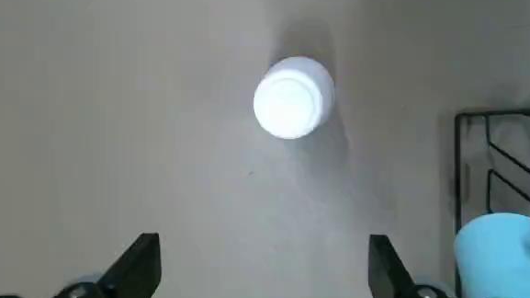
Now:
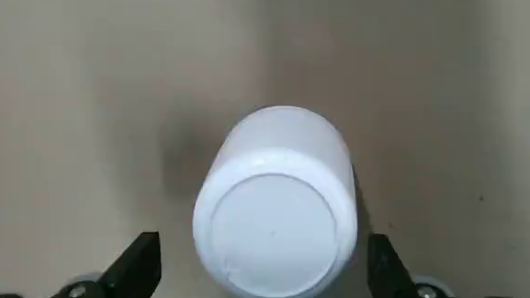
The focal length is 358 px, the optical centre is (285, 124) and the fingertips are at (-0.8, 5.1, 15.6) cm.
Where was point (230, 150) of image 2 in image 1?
[272, 70]
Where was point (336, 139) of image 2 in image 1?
[322, 68]
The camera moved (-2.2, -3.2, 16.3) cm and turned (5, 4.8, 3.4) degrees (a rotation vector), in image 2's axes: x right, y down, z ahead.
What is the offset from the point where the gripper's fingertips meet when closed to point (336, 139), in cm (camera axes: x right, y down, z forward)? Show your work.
Match in image 1: (322, 68)
Lens distortion: small
Corrected for the turn = (322, 68) rotated by (-5, -4.8, -3.4) degrees = (289, 99)
Disparity in x = 289 - 336 = -47 px
Pixels from centre = 289 - 285 = 4 px
Depth = (focal length · move right - pixels from centre · move ahead) / disparity = (358 · (-2.2) - 4 · 16.3) / (-47) = (-787.6 - 65.2) / (-47) = -852.8 / (-47) = 18.1 cm
Right of the camera = (x - centre x) · depth / focal length = (336 - 285) · 18.1 / 358 = 2.6 cm
Down from the camera = (y - centre y) · depth / focal length = (139 - 124) · 18.1 / 358 = 0.8 cm
From the fingertips = (right, down, depth) - fingertips = (2.6, 0.8, 18.1) - (-0.8, 5.1, 15.6) = (3.4, -4.3, 2.5) cm
Is that point where the fingertips would close? no
